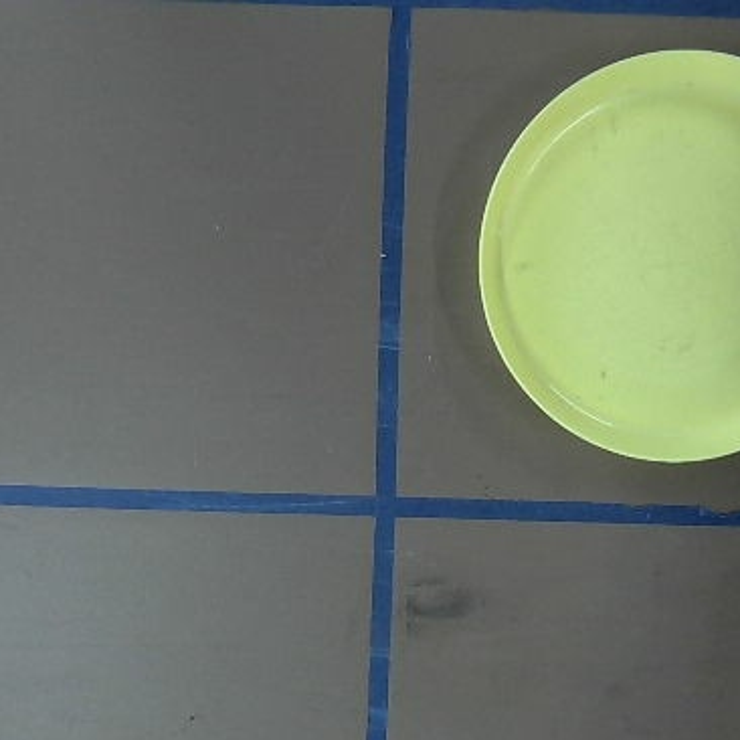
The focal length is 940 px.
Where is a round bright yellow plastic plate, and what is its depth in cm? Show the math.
Location: (682, 243)
Edge pixels: (680, 51), (680, 459)
Span in the image = 459 - 51 = 408 px
Real span ≈ 18.4 cm
Depth = focal length × real span / span in the image = 940 × 18.4 / 408 = 42.4 cm
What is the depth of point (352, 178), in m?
0.438
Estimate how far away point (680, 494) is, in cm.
45.4
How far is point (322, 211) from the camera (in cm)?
44.0
